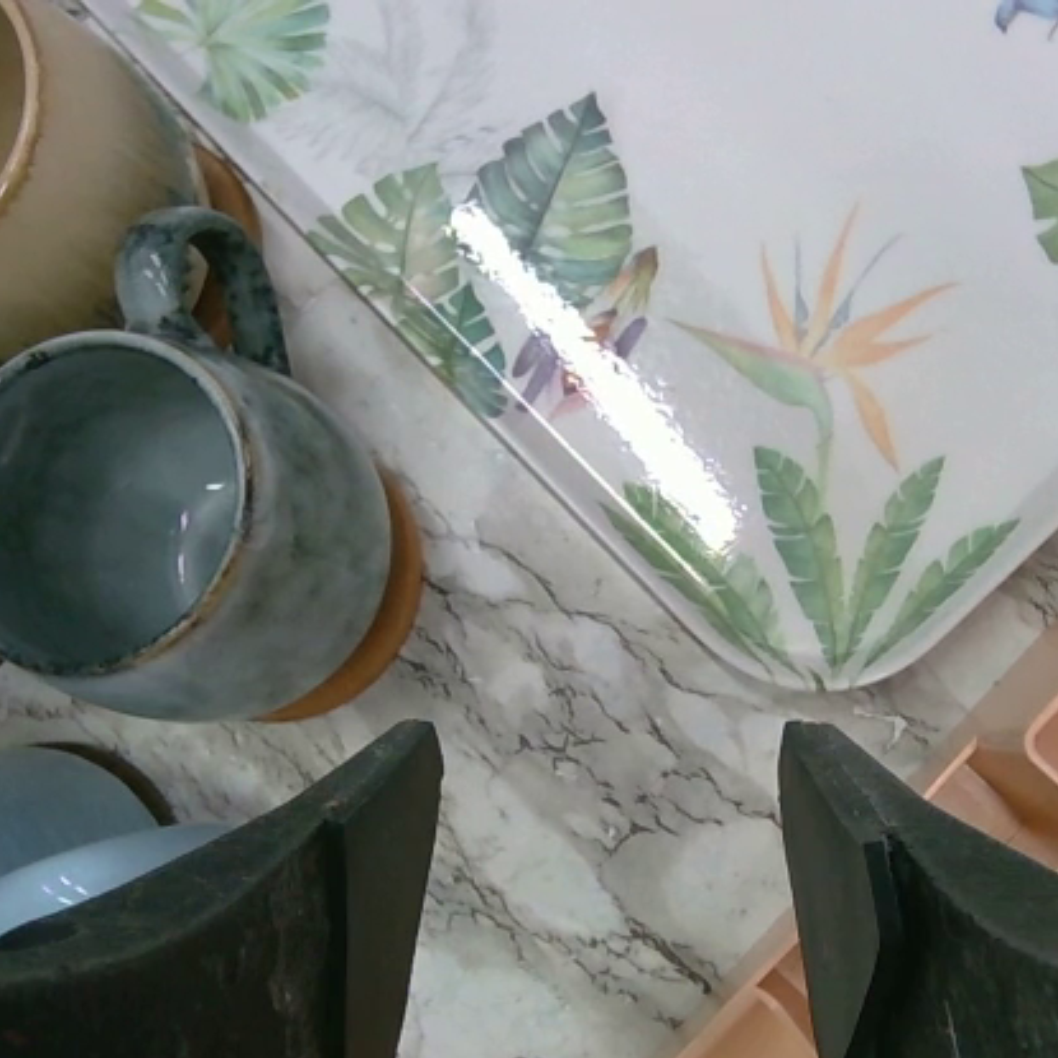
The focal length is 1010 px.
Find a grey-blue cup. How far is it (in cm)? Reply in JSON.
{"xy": [159, 523], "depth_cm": 29.0}
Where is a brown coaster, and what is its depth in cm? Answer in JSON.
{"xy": [404, 592], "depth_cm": 29.8}
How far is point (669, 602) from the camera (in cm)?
29.7
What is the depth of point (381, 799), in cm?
11.5
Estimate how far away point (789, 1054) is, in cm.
25.6
